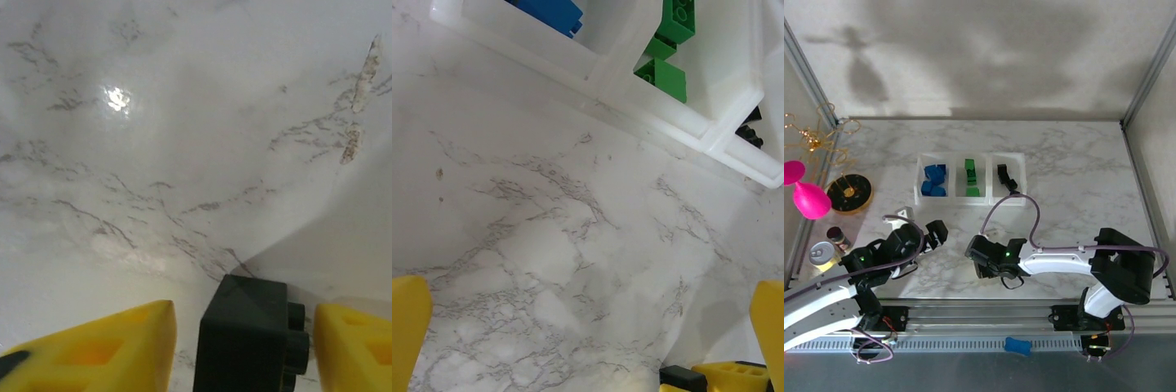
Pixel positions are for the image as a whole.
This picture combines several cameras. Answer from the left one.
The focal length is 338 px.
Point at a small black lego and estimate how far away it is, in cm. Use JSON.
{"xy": [248, 341], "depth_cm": 7.2}
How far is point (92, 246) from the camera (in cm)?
10.8
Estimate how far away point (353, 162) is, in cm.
9.6
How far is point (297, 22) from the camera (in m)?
0.095
